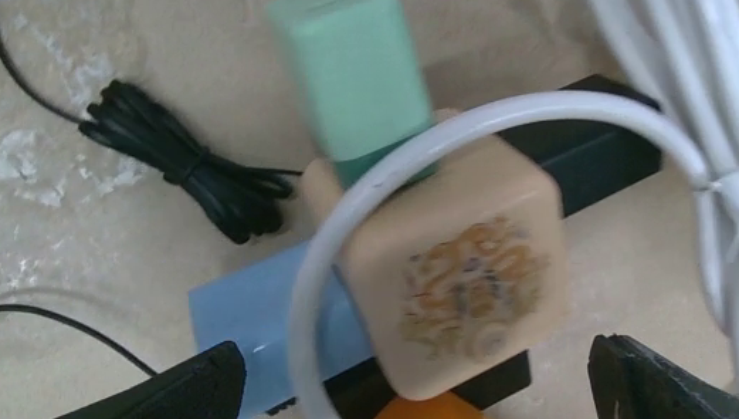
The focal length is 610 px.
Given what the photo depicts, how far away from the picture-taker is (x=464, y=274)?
0.151 meters

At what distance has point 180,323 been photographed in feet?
0.714

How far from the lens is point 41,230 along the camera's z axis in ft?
0.679

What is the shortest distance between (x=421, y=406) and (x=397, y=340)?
38 mm

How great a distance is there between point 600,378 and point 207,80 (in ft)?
0.505

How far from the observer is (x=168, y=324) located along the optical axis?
21.7 cm

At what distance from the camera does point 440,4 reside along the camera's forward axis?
0.224m

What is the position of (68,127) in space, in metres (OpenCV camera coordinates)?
(-0.092, -0.025, 0.206)

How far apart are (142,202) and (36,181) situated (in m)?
0.030

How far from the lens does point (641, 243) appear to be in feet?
0.822

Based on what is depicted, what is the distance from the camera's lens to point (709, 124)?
0.521 ft

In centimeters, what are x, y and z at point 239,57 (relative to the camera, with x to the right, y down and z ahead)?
(-4.2, -5.0, 21.3)

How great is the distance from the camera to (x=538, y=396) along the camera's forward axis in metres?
0.247

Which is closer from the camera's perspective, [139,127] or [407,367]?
[407,367]

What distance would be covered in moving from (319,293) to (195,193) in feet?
0.246

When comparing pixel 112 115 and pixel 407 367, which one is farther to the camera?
pixel 112 115

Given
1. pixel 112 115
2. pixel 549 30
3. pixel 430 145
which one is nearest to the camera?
pixel 430 145

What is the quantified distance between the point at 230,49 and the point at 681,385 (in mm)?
171

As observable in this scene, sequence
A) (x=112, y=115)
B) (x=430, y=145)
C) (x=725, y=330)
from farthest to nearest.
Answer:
1. (x=112, y=115)
2. (x=725, y=330)
3. (x=430, y=145)

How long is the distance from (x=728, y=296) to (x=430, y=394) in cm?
8.9

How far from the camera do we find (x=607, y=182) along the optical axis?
176 mm

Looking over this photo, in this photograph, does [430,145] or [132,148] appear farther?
[132,148]

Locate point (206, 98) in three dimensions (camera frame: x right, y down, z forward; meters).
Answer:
(-0.052, -0.036, 0.212)
